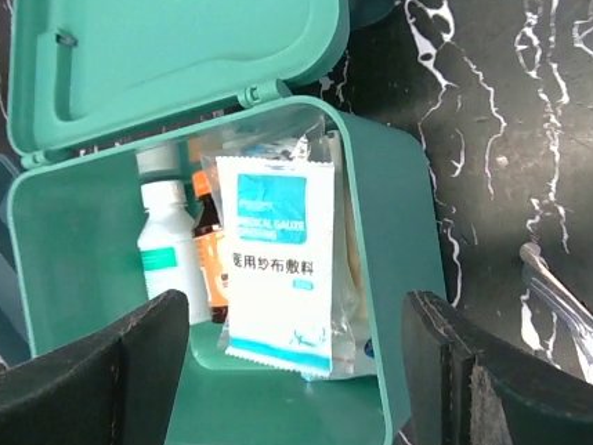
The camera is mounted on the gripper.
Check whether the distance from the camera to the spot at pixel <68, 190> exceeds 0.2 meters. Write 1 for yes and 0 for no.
1

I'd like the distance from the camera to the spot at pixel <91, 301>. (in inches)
Roughly 13.7 inches.

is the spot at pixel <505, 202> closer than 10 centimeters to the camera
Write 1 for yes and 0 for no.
0

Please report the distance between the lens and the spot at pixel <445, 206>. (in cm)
About 31.5 centimeters.

